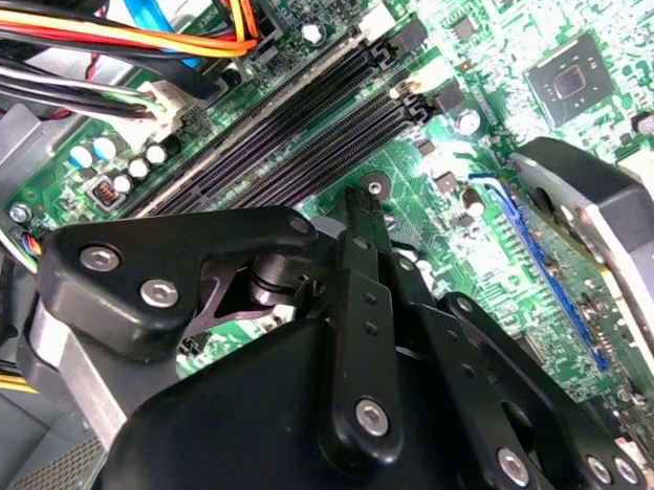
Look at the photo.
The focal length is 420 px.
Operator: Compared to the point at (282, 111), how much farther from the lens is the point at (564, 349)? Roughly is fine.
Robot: 5 cm
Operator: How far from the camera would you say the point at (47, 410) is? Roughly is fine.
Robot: 23 cm
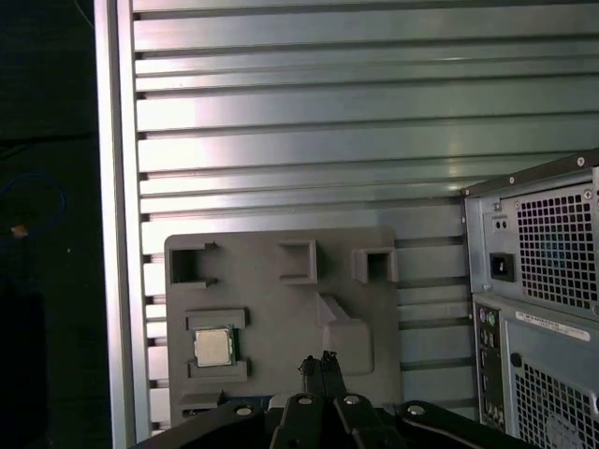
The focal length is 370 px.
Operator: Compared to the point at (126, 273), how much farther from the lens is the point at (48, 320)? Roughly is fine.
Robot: 82 cm
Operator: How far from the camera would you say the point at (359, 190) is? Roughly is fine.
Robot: 36 cm
